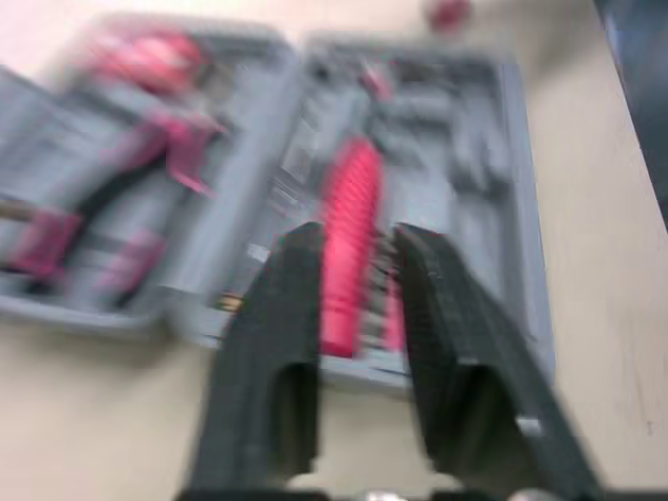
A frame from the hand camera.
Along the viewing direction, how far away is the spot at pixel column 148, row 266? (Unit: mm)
166 millimetres.

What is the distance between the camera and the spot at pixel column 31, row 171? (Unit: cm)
19.8 centimetres.

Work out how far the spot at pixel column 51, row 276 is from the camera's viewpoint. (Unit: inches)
6.3 inches.

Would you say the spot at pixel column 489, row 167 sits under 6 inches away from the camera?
No.

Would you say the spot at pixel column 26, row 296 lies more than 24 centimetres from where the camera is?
No.

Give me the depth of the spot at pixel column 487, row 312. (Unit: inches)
2.6 inches.

